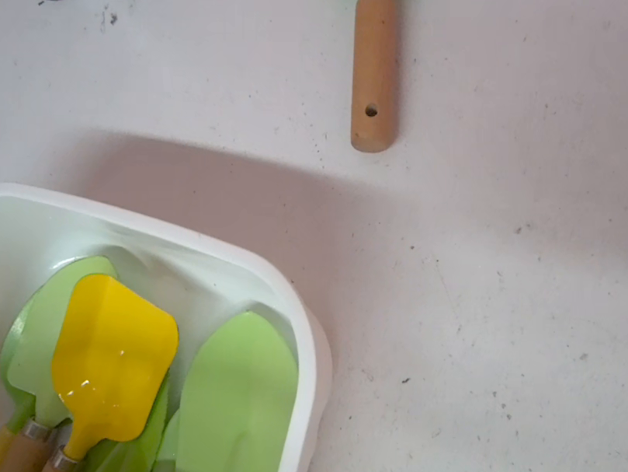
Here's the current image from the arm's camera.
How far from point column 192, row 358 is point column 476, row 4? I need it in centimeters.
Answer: ~24.8 cm.
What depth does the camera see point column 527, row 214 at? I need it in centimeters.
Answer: ~26.1 cm.
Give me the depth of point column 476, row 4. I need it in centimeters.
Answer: ~29.5 cm.
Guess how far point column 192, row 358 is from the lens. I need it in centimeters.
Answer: ~30.6 cm.
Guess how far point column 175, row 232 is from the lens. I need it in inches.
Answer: ~9.7 in.
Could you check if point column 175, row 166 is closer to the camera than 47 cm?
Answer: Yes.
